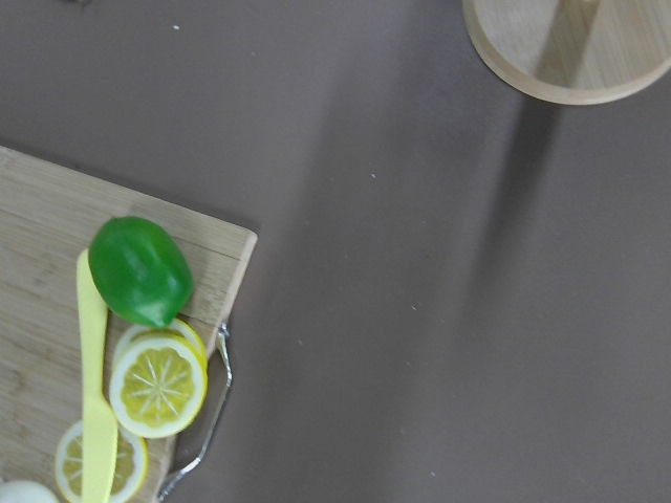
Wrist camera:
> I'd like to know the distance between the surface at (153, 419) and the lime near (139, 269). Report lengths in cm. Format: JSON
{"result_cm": 9.1}
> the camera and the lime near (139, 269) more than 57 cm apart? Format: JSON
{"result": false}
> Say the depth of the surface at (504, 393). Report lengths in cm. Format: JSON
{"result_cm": 30.1}
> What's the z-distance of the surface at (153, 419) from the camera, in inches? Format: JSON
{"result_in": 11.3}
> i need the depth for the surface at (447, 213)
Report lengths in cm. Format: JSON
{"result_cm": 31.7}
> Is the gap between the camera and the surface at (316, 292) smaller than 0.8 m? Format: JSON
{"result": true}
